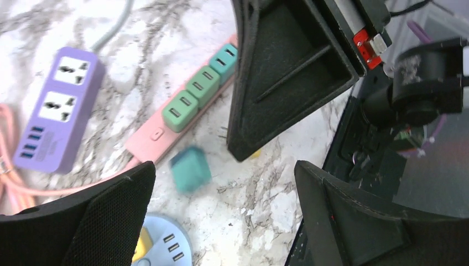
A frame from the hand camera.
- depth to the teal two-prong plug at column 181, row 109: 27.1cm
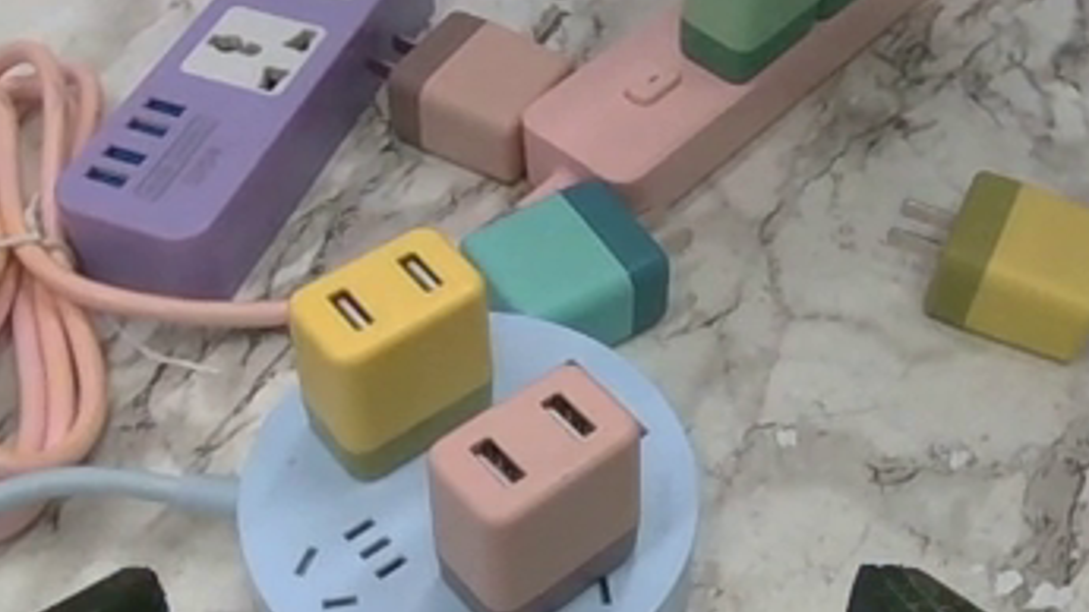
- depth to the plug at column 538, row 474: 26.8cm
